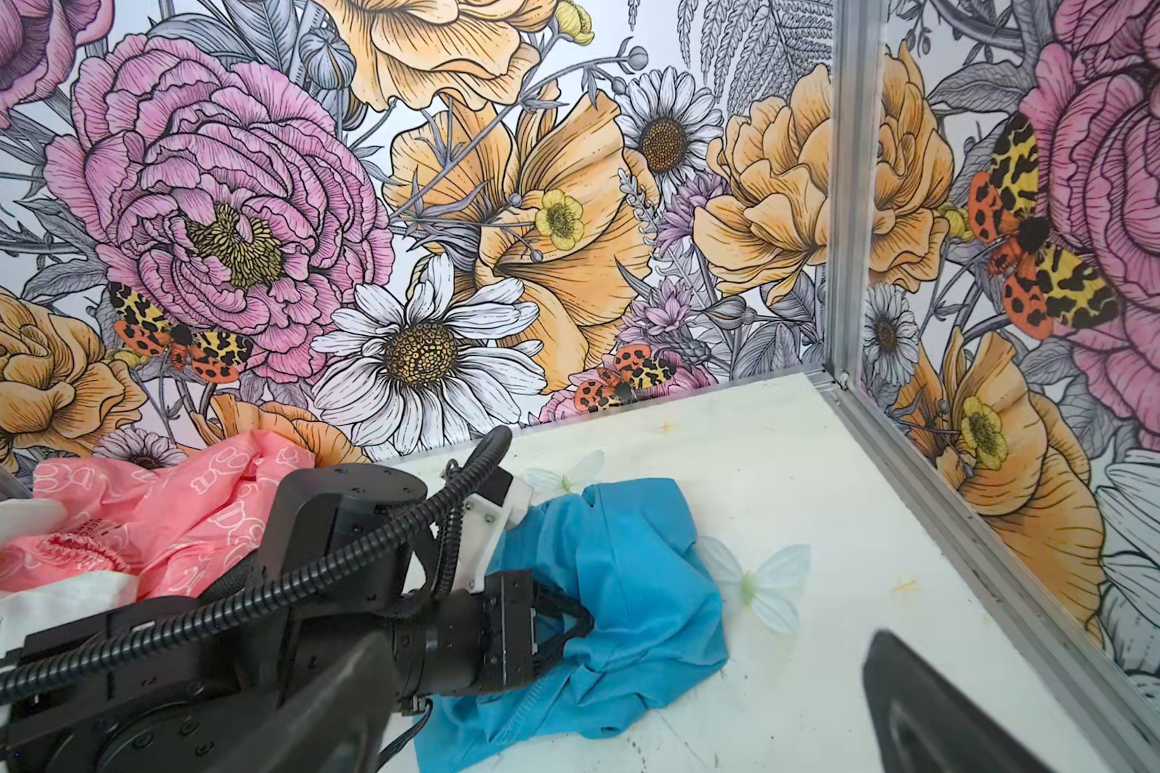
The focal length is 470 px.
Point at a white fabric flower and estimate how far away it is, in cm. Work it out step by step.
Location: (418, 382)
Edge pixels: (315, 397), (538, 315)
Apparent size = sqrt((538 - 315)^2 + (397 - 315)^2) = 238 px
Real size: about 33.0 cm
Depth = focal length * real size / apparent size = 470 * 33.0 / 238 = 65.2 cm
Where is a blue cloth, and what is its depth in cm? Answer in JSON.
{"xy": [606, 543], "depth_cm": 35.7}
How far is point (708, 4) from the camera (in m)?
0.483
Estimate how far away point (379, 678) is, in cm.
8.5
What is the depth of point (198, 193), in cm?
52.6
